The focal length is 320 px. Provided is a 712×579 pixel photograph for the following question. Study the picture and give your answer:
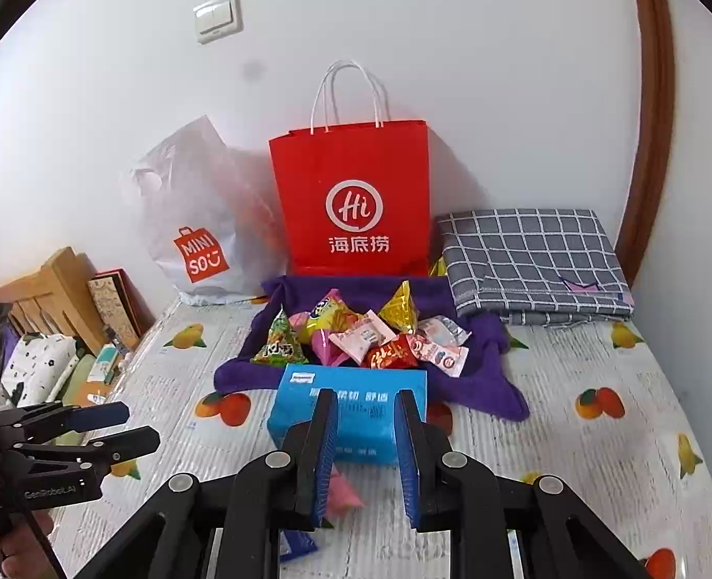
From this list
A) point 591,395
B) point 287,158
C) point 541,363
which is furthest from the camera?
point 287,158

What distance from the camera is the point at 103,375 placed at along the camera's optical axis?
66.4cm

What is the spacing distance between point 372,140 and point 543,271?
0.340m

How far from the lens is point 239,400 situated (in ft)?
1.241

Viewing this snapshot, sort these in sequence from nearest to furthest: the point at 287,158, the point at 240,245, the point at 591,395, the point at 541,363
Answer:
the point at 591,395 < the point at 541,363 < the point at 287,158 < the point at 240,245

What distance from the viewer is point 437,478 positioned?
0.222 ft

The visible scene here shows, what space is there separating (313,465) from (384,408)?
8.86 inches

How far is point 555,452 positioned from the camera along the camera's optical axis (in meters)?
0.265

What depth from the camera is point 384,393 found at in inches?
11.78

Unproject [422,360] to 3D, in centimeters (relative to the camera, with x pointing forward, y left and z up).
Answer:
(38.4, -8.3, -8.7)

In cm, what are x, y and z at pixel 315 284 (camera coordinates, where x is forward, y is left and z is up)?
(53.9, 6.8, 0.8)

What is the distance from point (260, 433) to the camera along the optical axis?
336 mm

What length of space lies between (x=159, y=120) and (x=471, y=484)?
71.6cm

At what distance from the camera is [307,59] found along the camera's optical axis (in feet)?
1.394

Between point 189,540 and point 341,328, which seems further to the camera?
point 341,328

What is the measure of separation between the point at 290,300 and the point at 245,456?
27.3 centimetres

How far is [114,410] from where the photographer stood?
0.190 metres

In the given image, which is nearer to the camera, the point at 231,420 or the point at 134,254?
the point at 231,420

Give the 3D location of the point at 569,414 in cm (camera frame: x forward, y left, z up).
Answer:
(30.0, -25.6, -14.5)

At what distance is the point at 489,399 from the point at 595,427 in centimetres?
14.8

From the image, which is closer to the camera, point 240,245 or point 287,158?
point 287,158

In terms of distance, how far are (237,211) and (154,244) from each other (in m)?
0.193

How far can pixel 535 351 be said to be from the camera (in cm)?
39.3
